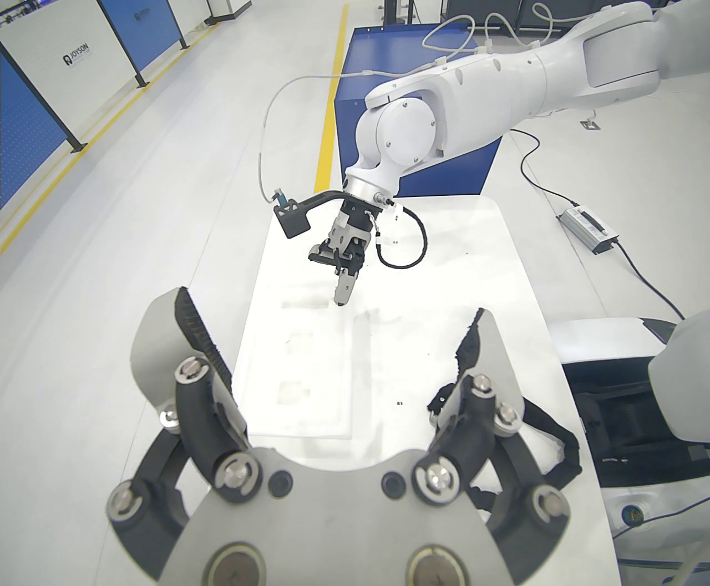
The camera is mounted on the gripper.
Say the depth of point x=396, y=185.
Approximately 357 mm

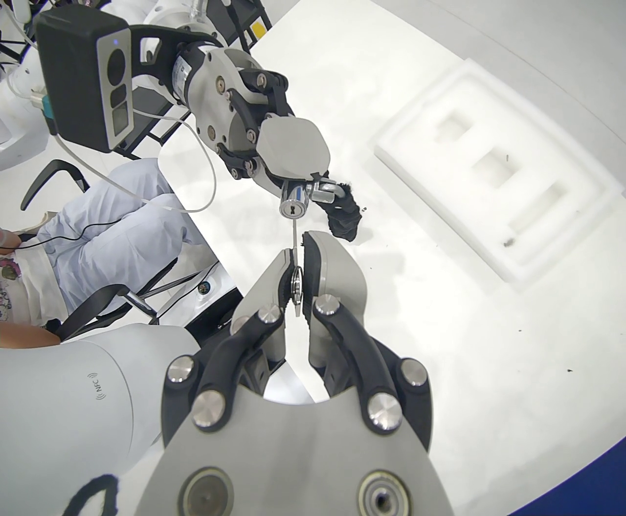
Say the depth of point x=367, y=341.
Approximately 73 mm

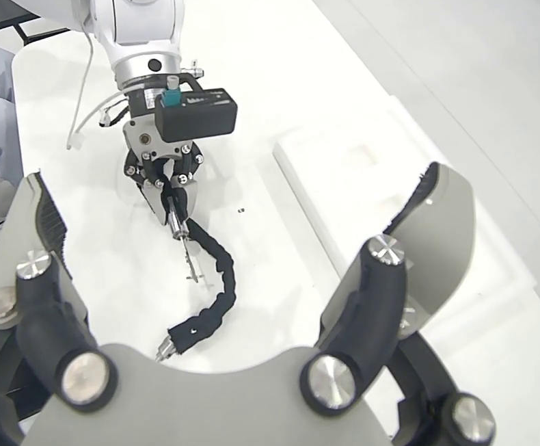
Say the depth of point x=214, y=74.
Approximately 535 mm

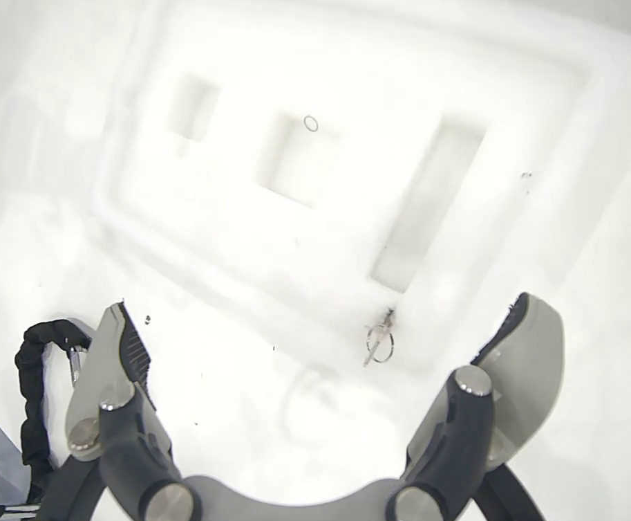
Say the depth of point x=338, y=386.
Approximately 239 mm

